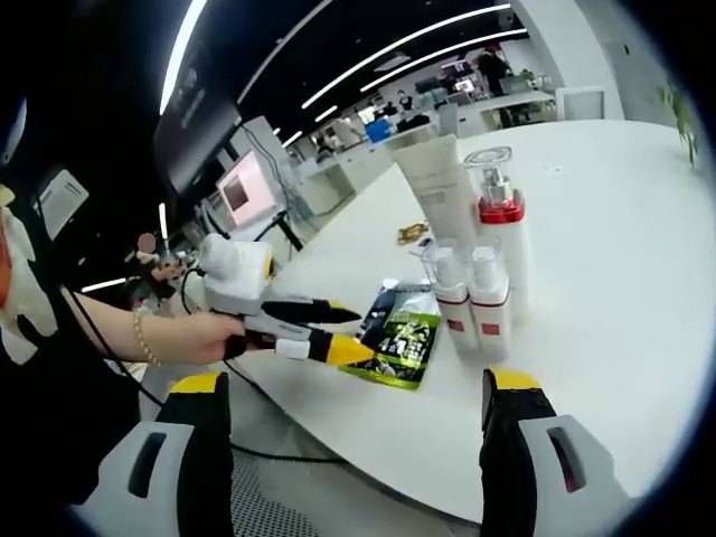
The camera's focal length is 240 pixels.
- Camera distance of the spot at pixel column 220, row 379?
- Around 89mm
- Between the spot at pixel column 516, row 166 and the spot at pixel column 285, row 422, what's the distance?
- Around 705mm
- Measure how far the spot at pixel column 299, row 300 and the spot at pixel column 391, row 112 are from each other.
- Around 5598mm
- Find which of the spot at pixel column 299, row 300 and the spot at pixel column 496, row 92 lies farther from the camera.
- The spot at pixel column 496, row 92
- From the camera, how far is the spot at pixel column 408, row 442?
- Around 167mm
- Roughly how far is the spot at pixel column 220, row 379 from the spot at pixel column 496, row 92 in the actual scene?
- Around 4152mm
